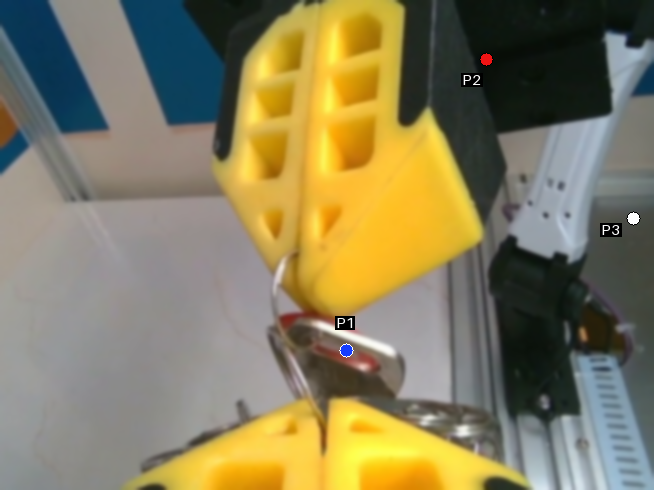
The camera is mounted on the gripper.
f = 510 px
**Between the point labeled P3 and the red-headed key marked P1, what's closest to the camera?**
the red-headed key marked P1

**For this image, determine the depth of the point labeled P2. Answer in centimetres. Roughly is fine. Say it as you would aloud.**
thirteen centimetres

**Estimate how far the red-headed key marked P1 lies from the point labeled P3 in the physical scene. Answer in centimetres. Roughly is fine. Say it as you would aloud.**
seventy-four centimetres

